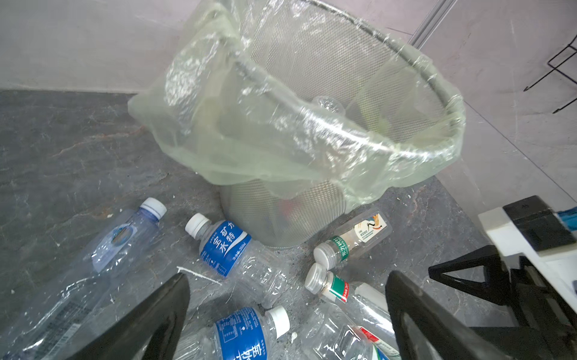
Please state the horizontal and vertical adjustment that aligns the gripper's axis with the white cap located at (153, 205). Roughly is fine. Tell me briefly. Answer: It's 8 inches left and 3 inches down.
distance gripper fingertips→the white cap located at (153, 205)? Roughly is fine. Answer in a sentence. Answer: The distance separating the white cap located at (153, 205) from the fingertips is 11 inches.
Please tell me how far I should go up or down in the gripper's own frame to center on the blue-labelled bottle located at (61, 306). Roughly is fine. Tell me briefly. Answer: It's 5 inches down in the gripper's frame.
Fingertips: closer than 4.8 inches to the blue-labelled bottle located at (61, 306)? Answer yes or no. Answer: No
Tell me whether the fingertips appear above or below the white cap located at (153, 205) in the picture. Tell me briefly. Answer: The fingertips appear below the white cap located at (153, 205) in the picture.
